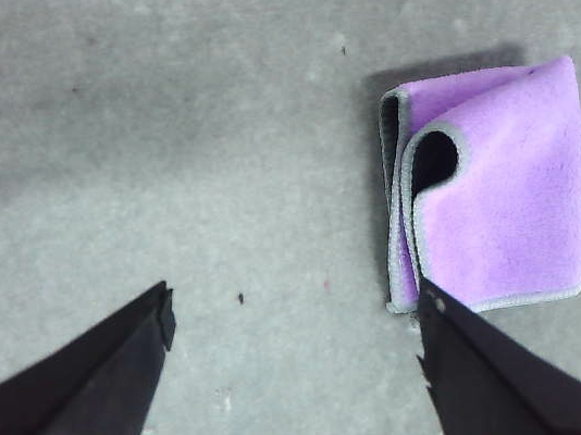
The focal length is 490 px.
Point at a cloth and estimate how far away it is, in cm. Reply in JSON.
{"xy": [482, 146], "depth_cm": 24.5}
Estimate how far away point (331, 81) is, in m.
0.236
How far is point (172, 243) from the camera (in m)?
0.211
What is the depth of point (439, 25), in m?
0.260
